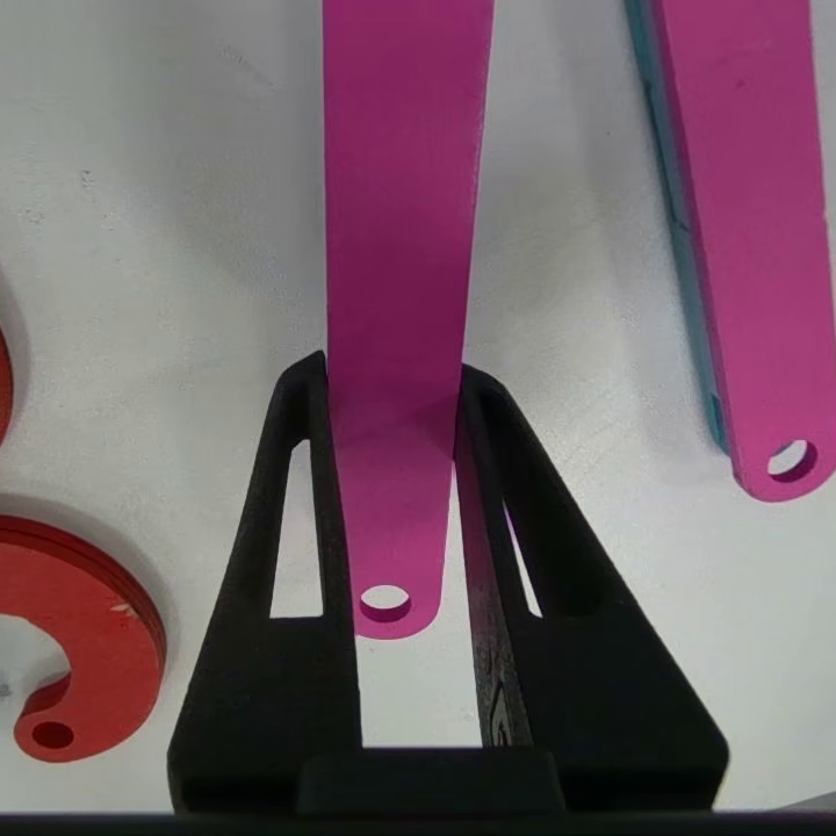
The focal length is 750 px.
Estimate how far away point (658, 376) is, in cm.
14.4
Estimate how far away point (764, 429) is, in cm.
13.7
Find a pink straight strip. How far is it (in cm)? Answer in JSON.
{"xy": [402, 44], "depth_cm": 8.8}
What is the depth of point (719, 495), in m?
0.159
